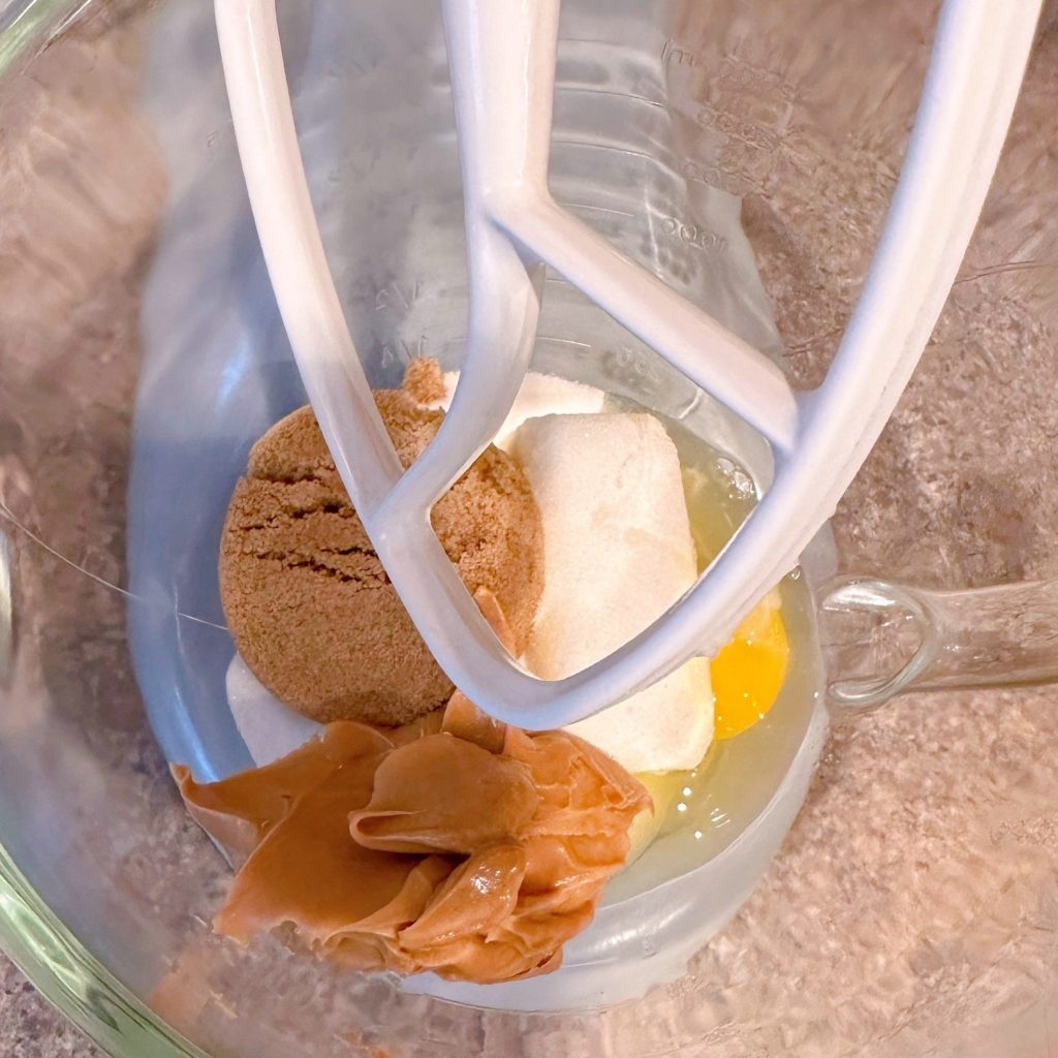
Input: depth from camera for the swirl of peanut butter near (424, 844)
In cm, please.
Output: 29.0
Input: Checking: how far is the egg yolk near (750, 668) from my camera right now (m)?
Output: 0.343
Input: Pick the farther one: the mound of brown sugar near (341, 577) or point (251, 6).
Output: mound of brown sugar near (341, 577)
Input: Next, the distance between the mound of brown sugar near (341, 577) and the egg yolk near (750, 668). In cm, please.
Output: 10.1
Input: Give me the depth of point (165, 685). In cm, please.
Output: 33.3
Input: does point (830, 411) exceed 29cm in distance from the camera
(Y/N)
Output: N.
